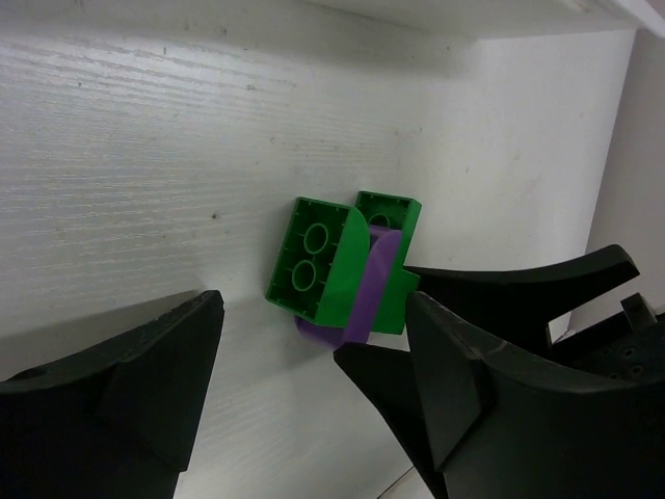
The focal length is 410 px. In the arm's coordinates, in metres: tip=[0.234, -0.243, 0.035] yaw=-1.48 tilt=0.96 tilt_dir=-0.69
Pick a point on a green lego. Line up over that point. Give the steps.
Green lego: pixel (322, 260)
Going straight down, the gripper lands at: (264, 279)
Gap right in the image: about 0.015 m
Gap up in the image: about 0.009 m
Image right, in the arm's axes = (cos(yaw), sin(yaw)) = (cos(-1.48), sin(-1.48)) = (0.091, -0.996)
Image up, in the arm's axes = (-sin(yaw), cos(yaw)) = (0.996, 0.091)
Move = gap right * image right + gap up * image up = 0.015 * (0.091, -0.996) + 0.009 * (0.996, 0.091) = (0.010, -0.014) m
Target = tip + move = (0.234, -0.243) + (0.010, -0.014) = (0.244, -0.257) m
Distance to move = sqrt(0.010^2 + (-0.014)^2) = 0.017 m
Lined up to begin with (within 0.02 m)? 0.017 < 0.02, so yes
